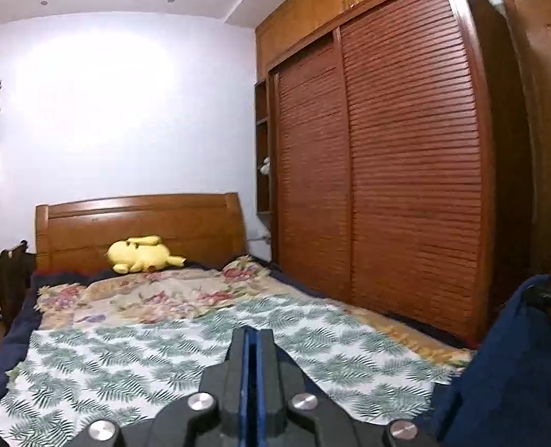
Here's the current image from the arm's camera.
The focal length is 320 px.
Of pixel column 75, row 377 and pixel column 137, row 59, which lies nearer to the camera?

pixel column 75, row 377

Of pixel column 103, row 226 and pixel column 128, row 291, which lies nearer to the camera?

pixel column 128, row 291

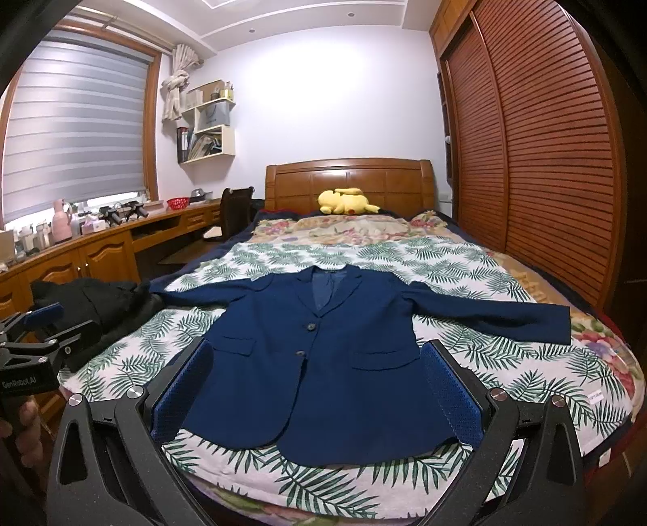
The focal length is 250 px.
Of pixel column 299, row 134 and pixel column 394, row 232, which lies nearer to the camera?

pixel column 394, row 232

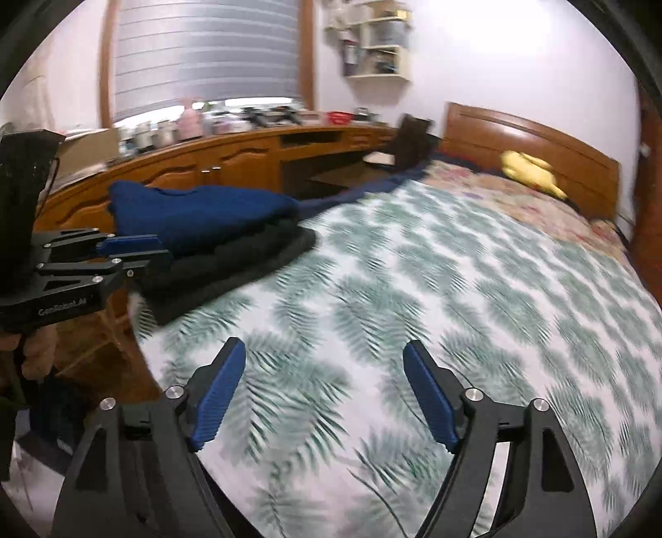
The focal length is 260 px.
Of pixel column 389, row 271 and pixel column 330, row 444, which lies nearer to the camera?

pixel column 330, row 444

